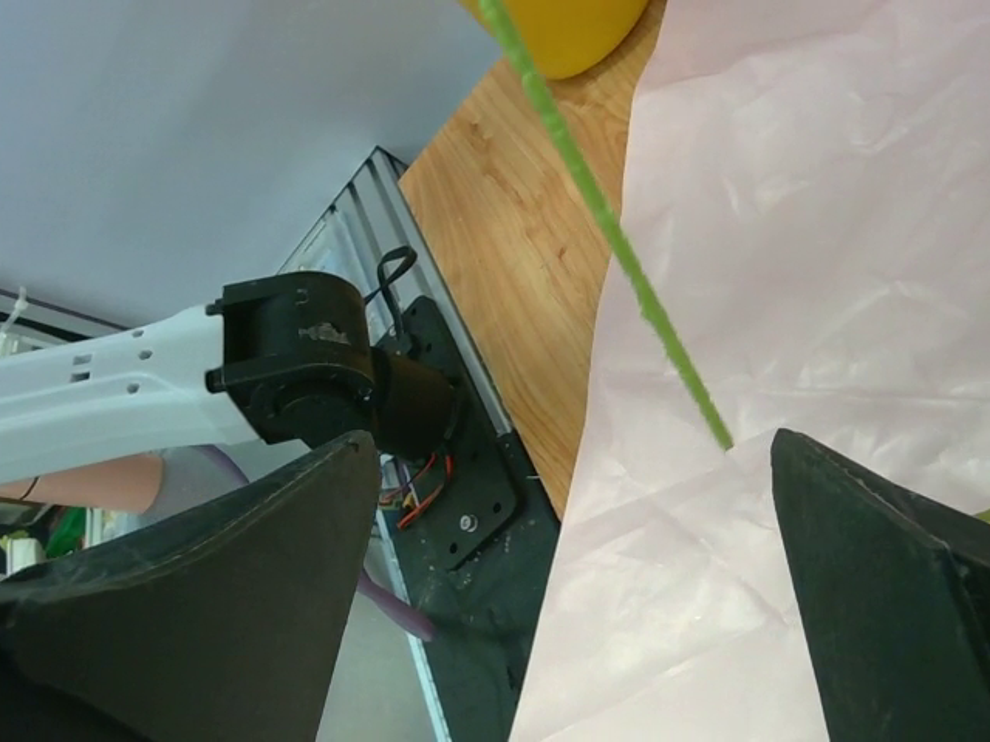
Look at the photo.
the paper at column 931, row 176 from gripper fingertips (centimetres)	24
